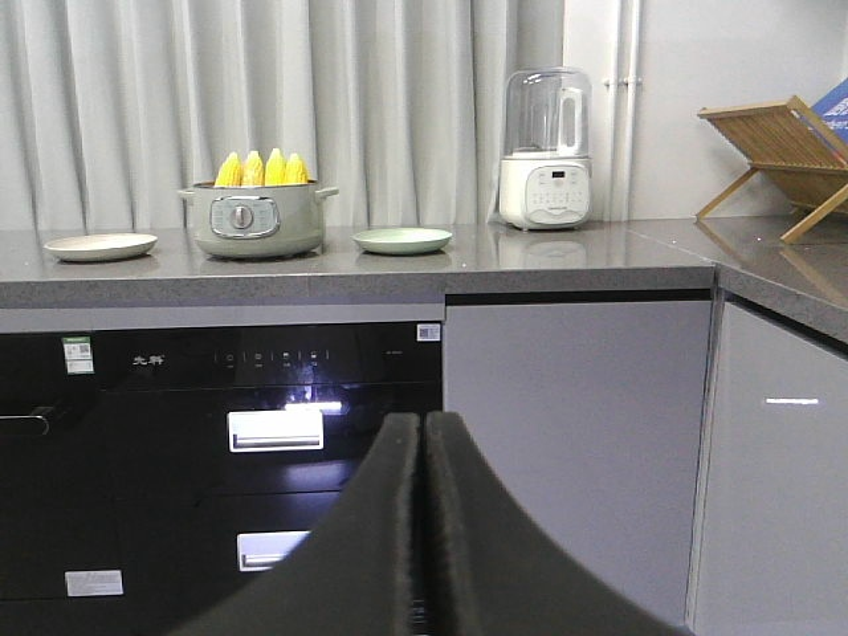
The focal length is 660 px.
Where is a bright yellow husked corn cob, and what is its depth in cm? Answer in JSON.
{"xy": [231, 168], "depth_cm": 130.6}
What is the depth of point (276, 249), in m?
1.194
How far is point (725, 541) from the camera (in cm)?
114.0
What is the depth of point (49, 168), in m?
1.656
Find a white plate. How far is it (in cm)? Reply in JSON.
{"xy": [390, 239], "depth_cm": 134.2}
